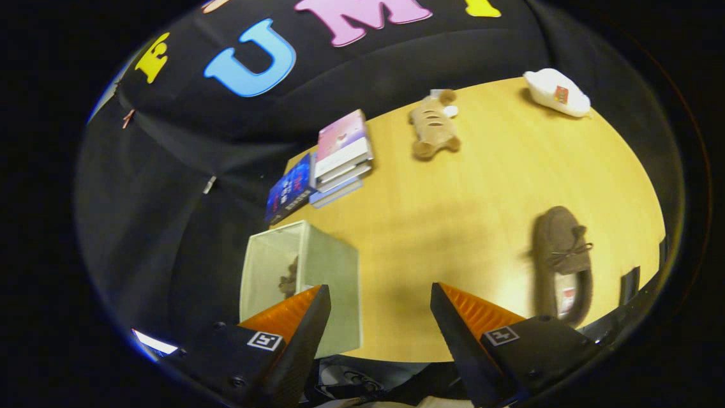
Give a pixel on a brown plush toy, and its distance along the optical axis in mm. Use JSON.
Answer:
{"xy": [434, 128], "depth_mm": 437}

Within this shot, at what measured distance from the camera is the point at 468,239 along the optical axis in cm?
33.9

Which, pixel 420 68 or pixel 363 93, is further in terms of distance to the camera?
pixel 363 93

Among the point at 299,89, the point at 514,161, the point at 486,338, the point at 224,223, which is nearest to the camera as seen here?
the point at 486,338

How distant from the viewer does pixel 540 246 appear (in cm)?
24.3

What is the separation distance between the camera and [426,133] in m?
0.451

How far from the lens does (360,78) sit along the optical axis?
0.601 metres

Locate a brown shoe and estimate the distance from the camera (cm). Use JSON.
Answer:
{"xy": [289, 279], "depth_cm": 45.4}

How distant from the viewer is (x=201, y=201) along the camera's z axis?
85.2 centimetres

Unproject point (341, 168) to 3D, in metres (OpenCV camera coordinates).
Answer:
(-0.054, -0.102, 0.514)

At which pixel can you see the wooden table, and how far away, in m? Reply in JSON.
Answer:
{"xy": [464, 211], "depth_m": 0.368}

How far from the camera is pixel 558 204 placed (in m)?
0.254

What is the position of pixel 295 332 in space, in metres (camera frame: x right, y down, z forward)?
(-0.035, 0.072, 0.081)

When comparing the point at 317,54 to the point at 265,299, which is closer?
the point at 265,299

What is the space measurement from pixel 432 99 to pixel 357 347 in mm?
731

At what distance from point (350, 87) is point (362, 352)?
0.884m

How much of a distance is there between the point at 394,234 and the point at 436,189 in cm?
14.3

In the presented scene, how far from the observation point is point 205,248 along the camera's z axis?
2.616 ft

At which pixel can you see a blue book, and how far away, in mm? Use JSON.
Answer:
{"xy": [291, 188], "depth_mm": 643}

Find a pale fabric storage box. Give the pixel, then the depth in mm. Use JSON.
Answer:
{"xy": [324, 274], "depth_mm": 331}

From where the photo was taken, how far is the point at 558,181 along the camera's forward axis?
10.55 inches

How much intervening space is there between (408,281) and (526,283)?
0.220 m
